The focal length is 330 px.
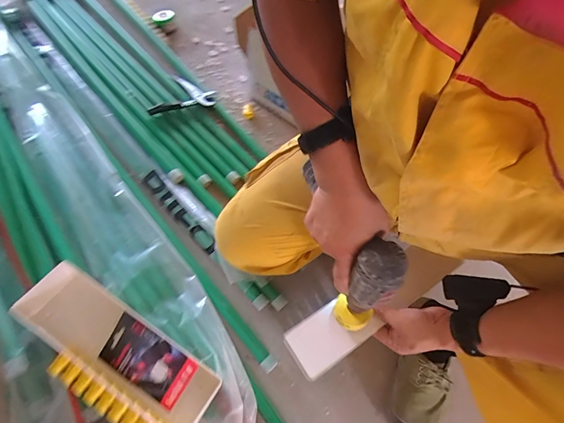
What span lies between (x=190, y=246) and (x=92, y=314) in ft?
0.707

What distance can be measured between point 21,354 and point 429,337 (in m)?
0.621

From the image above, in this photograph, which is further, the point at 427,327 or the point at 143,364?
the point at 143,364

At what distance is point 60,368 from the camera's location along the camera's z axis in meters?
0.489

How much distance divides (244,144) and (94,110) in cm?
38.4

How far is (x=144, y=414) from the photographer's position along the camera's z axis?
491 mm

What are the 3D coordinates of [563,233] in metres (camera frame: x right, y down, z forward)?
(0.222, 0.017, 0.267)

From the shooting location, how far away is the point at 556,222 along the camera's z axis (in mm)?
269

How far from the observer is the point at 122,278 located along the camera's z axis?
60.3 centimetres

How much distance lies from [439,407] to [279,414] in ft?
0.882

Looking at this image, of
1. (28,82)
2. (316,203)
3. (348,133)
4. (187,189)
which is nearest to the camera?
(348,133)

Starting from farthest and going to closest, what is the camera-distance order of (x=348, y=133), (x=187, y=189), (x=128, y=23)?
(x=128, y=23), (x=187, y=189), (x=348, y=133)

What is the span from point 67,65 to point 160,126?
339 millimetres

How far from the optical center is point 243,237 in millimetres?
548

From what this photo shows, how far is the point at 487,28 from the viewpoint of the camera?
0.180 m

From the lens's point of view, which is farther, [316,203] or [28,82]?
[28,82]

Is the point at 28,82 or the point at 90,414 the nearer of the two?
the point at 90,414

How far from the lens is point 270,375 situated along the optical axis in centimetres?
59.3

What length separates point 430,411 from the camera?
54.9cm

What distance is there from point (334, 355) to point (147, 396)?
30.9cm

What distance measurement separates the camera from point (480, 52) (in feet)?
0.627

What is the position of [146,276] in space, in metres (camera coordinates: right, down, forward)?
(-0.260, 0.123, 0.610)

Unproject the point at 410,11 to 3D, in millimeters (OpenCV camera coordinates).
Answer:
(71, -111, 184)
